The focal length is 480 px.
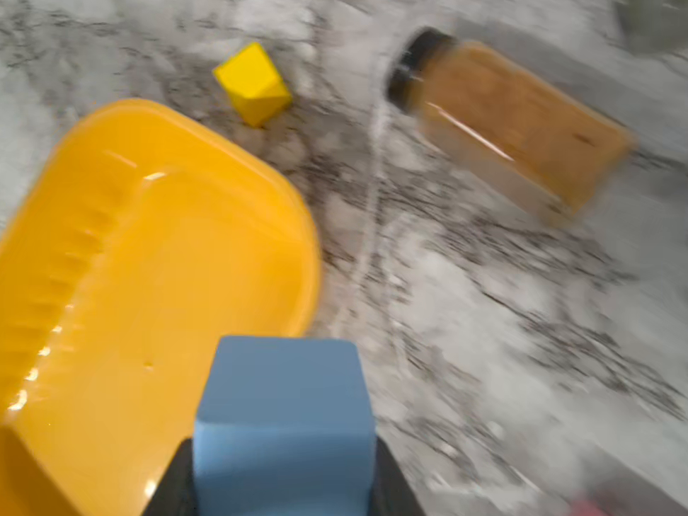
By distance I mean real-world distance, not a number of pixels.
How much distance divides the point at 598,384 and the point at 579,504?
0.159 ft

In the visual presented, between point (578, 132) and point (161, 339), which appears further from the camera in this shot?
point (161, 339)

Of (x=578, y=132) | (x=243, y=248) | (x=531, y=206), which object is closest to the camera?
(x=578, y=132)

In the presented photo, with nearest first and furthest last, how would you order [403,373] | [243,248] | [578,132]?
1. [578,132]
2. [403,373]
3. [243,248]

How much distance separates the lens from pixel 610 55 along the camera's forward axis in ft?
0.873

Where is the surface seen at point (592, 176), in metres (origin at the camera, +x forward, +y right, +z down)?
(0.214, 0.103, -0.034)

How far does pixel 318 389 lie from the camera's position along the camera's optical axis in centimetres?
8.8

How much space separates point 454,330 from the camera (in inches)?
10.12

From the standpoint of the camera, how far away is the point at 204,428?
0.078 metres

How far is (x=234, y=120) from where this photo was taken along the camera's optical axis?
297mm

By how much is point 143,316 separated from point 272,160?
12.0cm

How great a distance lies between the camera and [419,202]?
0.270 meters

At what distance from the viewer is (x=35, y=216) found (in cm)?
24.5

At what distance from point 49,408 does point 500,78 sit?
1.011 feet

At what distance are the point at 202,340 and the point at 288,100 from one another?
14.4 cm

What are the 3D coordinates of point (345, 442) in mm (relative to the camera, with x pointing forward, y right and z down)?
(80, -1, 27)

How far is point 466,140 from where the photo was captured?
23.1cm

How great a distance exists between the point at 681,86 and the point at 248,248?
241 millimetres

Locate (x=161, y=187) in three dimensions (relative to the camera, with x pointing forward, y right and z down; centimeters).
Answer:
(29.4, -12.0, -4.4)

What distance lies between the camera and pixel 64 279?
0.280m

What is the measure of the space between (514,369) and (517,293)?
0.034 meters

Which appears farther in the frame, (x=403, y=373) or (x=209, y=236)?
(x=209, y=236)

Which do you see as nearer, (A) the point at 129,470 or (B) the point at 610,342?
(B) the point at 610,342
